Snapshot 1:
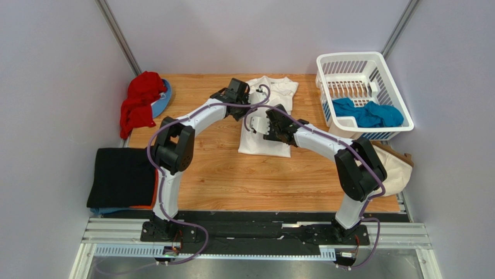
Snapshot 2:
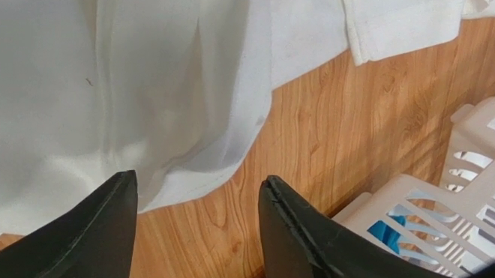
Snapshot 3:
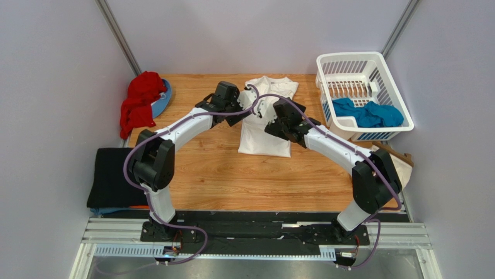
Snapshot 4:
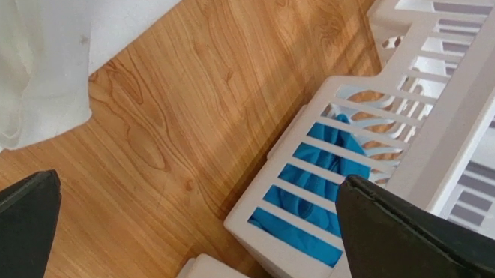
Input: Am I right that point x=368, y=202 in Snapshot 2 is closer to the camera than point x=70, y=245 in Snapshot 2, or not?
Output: no
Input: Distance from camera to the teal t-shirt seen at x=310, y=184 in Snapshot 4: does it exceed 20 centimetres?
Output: yes
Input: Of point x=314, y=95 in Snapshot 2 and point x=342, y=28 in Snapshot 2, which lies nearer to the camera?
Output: point x=342, y=28 in Snapshot 2
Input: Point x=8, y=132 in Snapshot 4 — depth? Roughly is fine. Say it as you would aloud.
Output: nineteen centimetres
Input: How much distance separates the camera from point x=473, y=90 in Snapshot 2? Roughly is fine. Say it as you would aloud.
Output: forty-seven centimetres
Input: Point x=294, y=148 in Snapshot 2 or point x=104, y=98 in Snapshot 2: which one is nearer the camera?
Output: point x=104, y=98 in Snapshot 2
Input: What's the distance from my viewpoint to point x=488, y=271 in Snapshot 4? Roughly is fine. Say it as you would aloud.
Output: eight centimetres
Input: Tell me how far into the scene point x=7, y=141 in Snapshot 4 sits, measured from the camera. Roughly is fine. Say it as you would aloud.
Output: nineteen centimetres
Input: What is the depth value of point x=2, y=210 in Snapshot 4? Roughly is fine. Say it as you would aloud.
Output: eleven centimetres
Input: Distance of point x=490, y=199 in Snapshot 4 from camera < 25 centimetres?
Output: no
